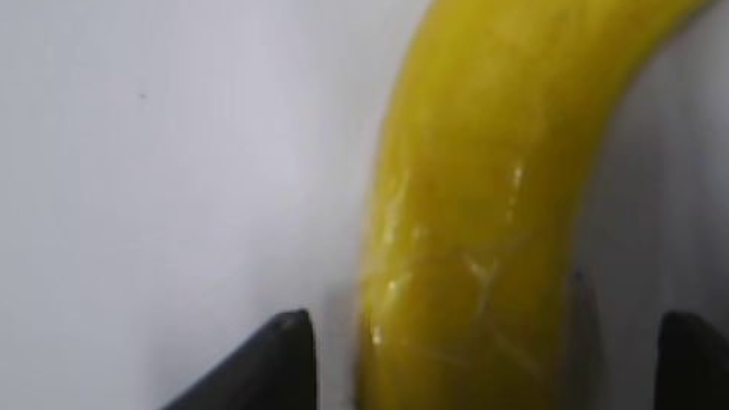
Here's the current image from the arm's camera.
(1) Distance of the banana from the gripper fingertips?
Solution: About 2.1 inches.
